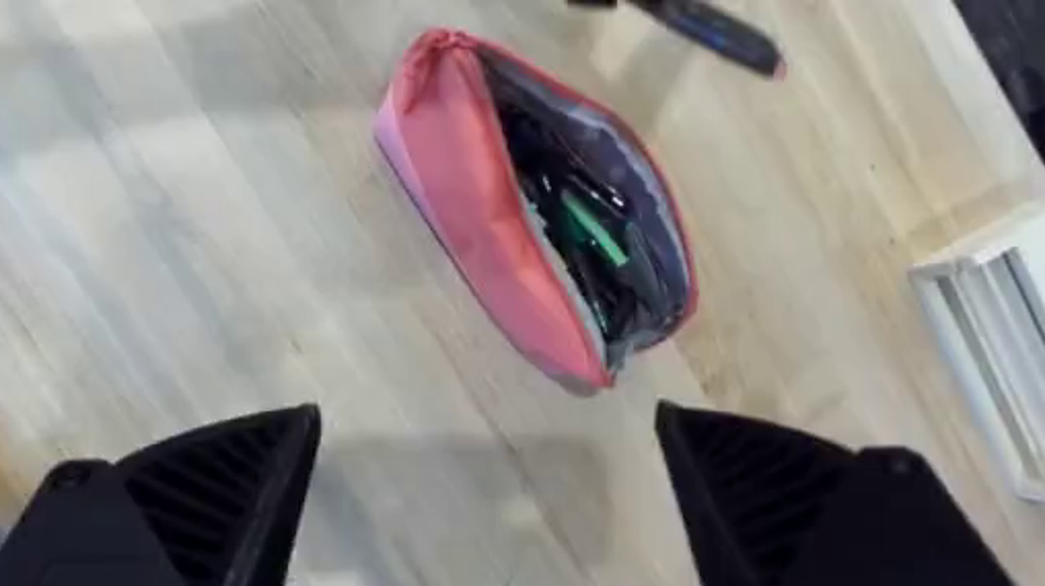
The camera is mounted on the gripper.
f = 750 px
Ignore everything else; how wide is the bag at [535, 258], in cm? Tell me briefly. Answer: Edge to edge, the bag at [535, 258] spans 12.3 cm.
